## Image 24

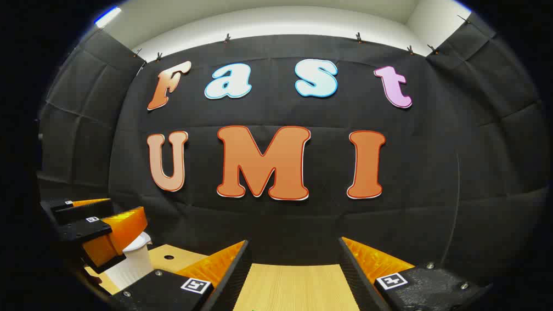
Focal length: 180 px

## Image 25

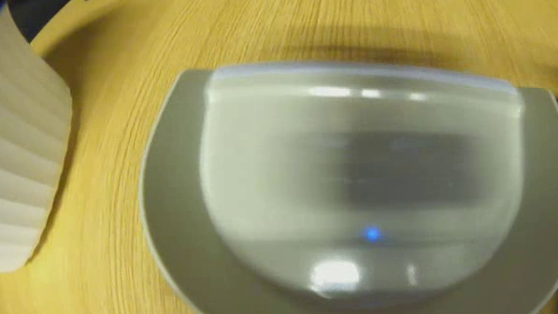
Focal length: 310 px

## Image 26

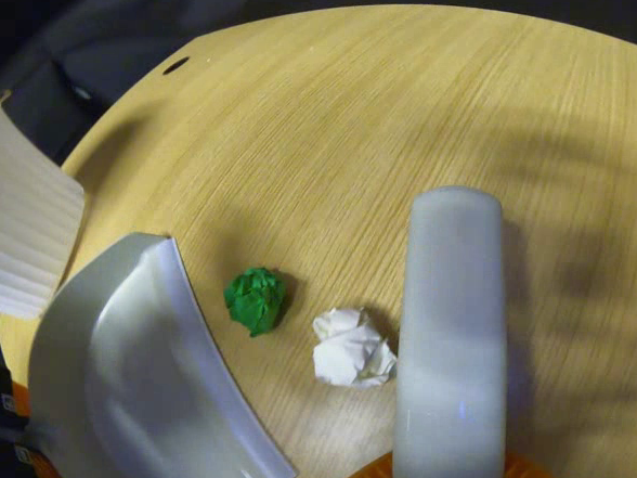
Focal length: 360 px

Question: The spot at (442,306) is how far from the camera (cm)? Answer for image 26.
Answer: 10.4 cm

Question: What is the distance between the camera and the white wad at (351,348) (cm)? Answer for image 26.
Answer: 13.9 cm

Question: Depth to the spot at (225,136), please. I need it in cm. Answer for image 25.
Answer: 16.3 cm

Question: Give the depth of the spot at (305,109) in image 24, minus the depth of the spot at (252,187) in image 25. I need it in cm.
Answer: 52.1 cm

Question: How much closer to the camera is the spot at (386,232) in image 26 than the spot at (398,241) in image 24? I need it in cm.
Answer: 37.5 cm

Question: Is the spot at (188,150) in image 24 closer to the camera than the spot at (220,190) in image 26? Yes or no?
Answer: No

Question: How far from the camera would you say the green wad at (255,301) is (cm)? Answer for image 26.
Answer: 17.3 cm

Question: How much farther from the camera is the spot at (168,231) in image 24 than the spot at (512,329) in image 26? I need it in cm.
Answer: 52.4 cm

